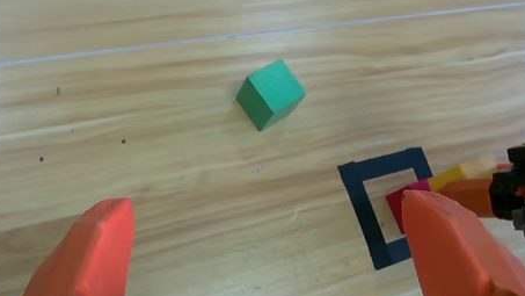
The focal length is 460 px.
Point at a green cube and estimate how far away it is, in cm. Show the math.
Location: (271, 95)
Edge pixels: (244, 112), (295, 77)
Apparent size = √((295 − 244)² + (112 − 77)²) = 62 px
True size ≈ 5.6 cm
Distance = focal length × true size ÷ apparent size = 460 × 5.6 ÷ 62 = 41.5 cm
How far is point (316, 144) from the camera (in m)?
0.44
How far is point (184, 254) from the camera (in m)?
0.37
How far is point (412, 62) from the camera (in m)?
0.50
